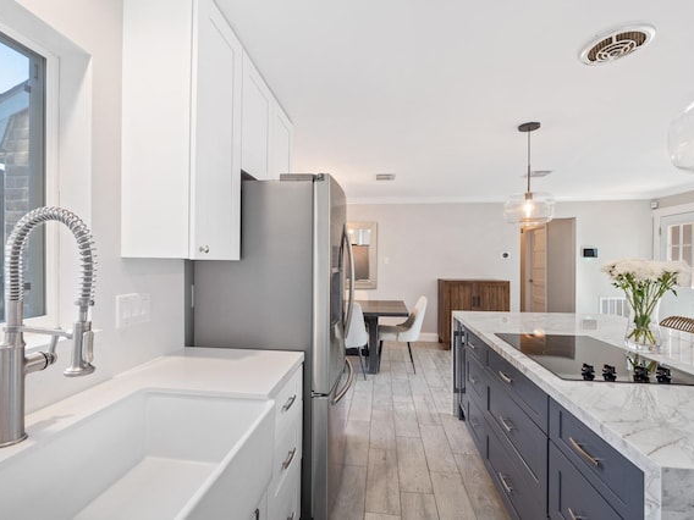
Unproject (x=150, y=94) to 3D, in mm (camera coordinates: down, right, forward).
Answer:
(-612, -725, 1213)

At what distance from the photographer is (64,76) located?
43.4 inches

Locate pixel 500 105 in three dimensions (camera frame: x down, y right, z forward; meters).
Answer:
(-1.07, 1.07, 2.28)

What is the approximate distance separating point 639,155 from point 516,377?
10.9 feet

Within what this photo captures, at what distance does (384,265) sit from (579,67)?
4050mm

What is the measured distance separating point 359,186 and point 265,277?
3429 mm

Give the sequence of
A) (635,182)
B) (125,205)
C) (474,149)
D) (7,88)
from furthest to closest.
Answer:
(635,182), (474,149), (125,205), (7,88)

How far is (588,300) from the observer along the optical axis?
547 cm

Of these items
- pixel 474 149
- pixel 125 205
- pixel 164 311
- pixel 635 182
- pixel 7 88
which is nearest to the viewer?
pixel 7 88

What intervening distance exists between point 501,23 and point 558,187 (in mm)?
4087

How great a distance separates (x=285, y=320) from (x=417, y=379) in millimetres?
2590

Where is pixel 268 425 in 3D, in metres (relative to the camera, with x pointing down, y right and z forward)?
(0.50, -0.24, 0.98)

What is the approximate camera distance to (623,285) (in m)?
1.61

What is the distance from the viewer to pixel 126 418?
1.03m

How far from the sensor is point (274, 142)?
2.12 metres

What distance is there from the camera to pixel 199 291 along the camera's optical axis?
65.2 inches

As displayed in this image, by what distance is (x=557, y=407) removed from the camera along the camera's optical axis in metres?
1.17

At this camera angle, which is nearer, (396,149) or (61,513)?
(61,513)

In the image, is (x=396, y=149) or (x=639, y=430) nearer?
(x=639, y=430)

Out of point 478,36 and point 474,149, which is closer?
point 478,36

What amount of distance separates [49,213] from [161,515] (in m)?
0.79

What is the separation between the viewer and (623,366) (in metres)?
1.37

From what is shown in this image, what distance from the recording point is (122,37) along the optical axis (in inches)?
48.2
